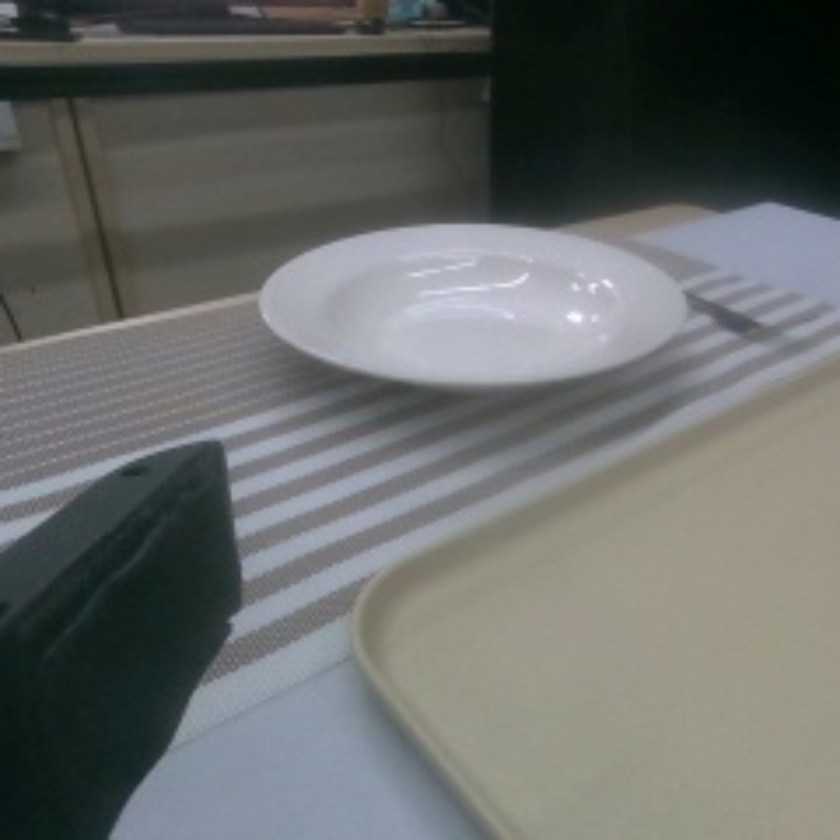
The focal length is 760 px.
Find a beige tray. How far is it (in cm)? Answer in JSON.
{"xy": [677, 659], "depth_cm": 22.3}
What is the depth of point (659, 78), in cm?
130.0
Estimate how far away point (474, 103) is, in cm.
173.5
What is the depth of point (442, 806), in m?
0.18
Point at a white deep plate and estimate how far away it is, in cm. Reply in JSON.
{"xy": [467, 306], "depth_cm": 44.0}
